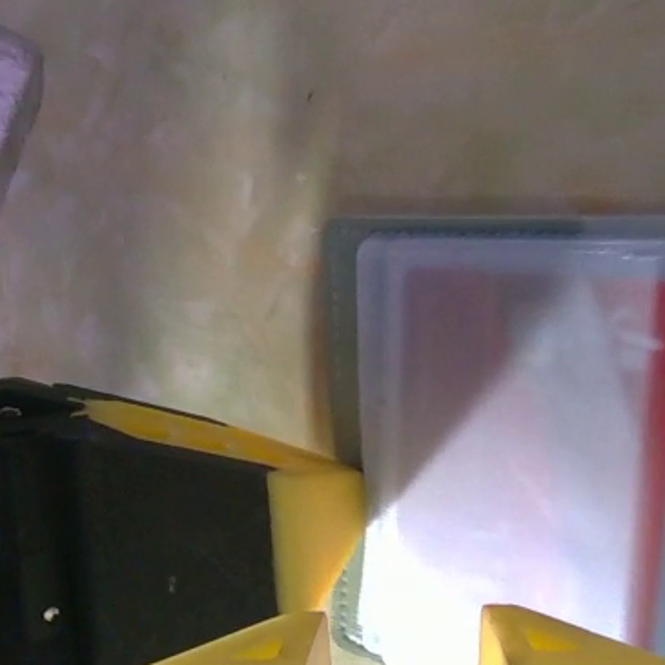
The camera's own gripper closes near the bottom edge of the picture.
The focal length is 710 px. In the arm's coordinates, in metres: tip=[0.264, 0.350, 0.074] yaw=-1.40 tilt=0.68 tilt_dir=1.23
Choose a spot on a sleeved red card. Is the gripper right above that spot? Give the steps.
Sleeved red card: pixel (532, 401)
Going straight down, the gripper lands at: (555, 530)
Gap right in the picture: about -0.004 m
Gap up in the picture: about 0.025 m
Picture right, in the arm's axes = (cos(yaw), sin(yaw)) = (cos(-1.40), sin(-1.40)) = (0.170, -0.985)
Picture up, in the arm's axes = (-sin(yaw), cos(yaw)) = (0.985, 0.170)
Move = gap right * picture right + gap up * picture up = -0.004 * (0.170, -0.985) + 0.025 * (0.985, 0.170) = (0.024, 0.008) m
Target = tip + move = (0.264, 0.350) + (0.024, 0.008) = (0.288, 0.358) m
Length of the move = sqrt(0.024^2 + 0.008^2) = 0.025 m
Lined up (within 0.02 m)? 0.025 >= 0.02, so no
